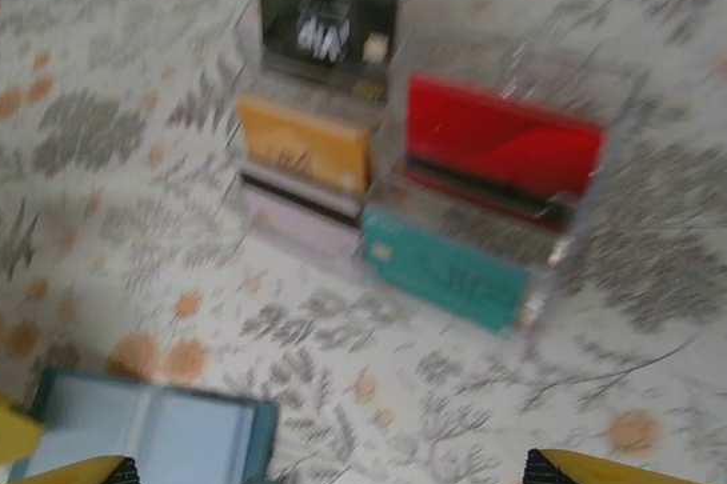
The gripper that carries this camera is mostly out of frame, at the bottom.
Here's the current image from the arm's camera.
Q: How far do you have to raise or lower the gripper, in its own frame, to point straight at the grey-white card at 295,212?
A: You'd move 2.2 centimeters down.
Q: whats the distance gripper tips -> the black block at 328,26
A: Approximately 23.0 centimeters.
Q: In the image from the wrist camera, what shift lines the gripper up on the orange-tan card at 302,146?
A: Shift 1.2 centimeters left and 1.7 centimeters up.
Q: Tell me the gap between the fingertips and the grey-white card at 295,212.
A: 22.3 centimeters, roughly.
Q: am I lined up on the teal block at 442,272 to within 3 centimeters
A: Nope
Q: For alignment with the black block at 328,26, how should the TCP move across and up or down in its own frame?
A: Go 0.2 centimeters right and 7.6 centimeters up.
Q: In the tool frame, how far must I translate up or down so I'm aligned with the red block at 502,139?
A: For the arm to point straight at the red block at 502,139, its up/down shift in the gripper frame is 3.3 centimeters up.
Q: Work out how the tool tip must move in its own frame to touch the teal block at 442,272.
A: You'd move 5.8 centimeters right, 3.5 centimeters down and 16.6 centimeters forward.
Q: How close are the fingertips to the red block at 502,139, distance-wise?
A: 17.2 centimeters.
